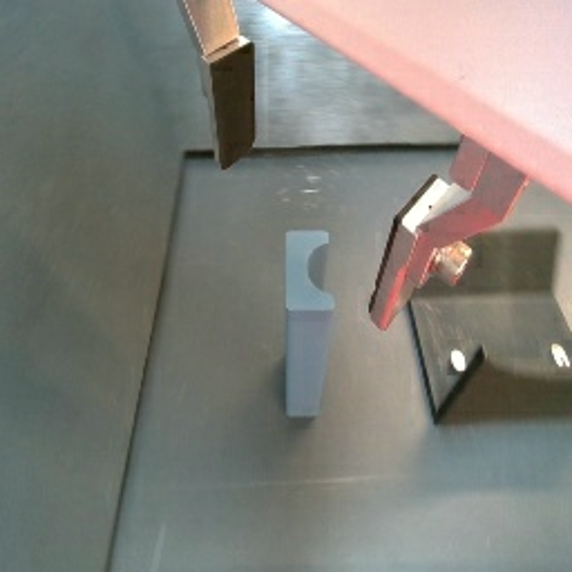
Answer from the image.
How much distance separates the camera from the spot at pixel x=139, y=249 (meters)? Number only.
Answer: 0.285
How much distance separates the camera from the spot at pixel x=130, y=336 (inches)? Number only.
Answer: 10.1
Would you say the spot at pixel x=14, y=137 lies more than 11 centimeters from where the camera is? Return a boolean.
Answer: true
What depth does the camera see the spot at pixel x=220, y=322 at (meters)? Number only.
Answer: 0.282
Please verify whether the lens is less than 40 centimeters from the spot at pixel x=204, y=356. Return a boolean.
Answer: true
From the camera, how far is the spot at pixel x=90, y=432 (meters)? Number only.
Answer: 0.214
